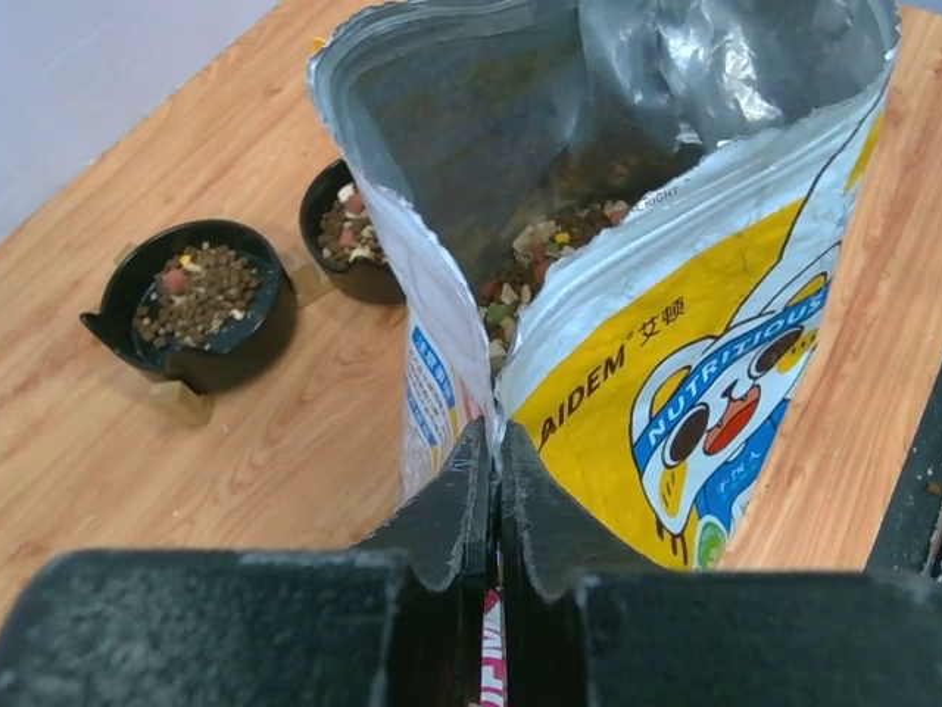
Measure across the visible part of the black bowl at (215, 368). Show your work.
True size ≈ 13.3 cm
Opposite edges: (135, 251), (270, 363)
Size in pixels = √((270 − 135)² + (363 − 251)²) = 175 px
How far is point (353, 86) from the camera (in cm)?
17.6
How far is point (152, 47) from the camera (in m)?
0.584
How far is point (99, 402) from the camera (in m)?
0.470
